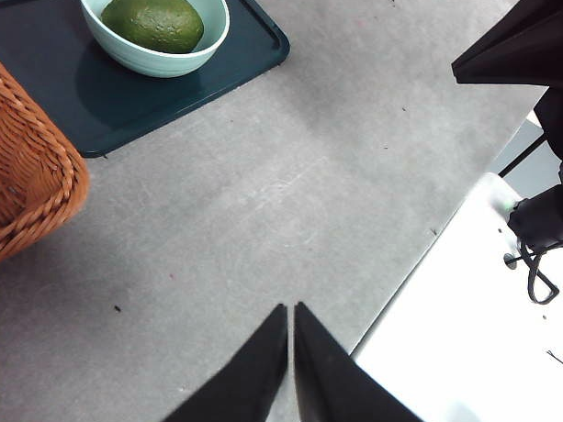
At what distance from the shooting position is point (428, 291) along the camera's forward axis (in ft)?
1.349

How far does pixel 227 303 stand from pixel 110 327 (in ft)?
0.277

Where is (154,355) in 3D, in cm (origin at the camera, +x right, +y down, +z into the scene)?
(-8.9, 10.1, 29.5)

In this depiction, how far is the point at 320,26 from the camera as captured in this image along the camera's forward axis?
20.23 inches

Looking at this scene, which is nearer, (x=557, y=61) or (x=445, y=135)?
(x=557, y=61)

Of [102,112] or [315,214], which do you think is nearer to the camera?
[102,112]

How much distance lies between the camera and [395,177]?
0.460m

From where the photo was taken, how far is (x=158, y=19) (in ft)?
1.148

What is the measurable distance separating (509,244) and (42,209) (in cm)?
47.1

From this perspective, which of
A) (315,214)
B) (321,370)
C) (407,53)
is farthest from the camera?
(407,53)

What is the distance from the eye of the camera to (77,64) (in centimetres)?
36.1

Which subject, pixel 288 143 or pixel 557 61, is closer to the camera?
pixel 557 61

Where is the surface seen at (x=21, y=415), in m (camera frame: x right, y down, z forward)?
(-0.156, 0.123, 0.253)

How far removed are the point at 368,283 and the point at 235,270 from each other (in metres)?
0.129

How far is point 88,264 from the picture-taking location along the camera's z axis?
30.2 centimetres

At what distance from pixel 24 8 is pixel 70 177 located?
0.207 metres

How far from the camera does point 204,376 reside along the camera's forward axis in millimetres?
301

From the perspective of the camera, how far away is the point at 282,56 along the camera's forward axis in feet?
1.505

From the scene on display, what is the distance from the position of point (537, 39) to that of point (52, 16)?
37.6 centimetres

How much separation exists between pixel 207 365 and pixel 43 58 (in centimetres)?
28.1

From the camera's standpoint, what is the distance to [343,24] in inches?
21.04

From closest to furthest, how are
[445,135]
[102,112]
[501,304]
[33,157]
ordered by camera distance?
[33,157] → [102,112] → [501,304] → [445,135]

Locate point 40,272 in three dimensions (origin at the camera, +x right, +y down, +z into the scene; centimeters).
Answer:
(-16.3, 4.2, 28.8)
